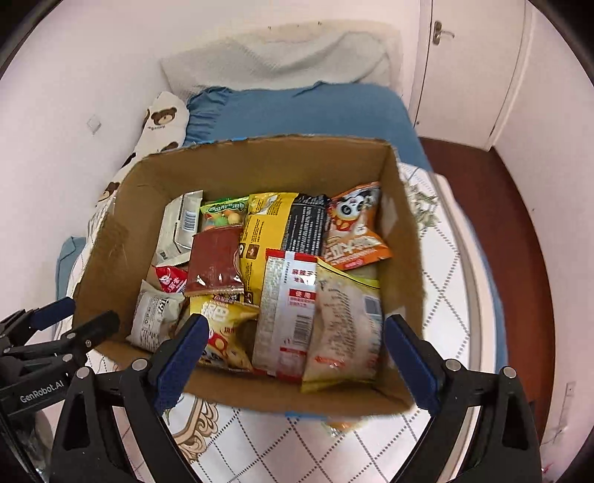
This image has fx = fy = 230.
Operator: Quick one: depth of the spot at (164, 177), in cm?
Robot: about 27.6 cm
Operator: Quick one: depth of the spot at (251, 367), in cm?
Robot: about 21.2 cm
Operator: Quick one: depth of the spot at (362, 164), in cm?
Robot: about 24.0 cm
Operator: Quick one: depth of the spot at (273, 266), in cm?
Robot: about 22.2 cm
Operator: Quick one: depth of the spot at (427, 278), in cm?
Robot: about 24.0 cm
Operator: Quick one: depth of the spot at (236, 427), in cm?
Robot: about 19.4 cm
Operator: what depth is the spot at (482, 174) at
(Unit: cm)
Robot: about 124.7 cm
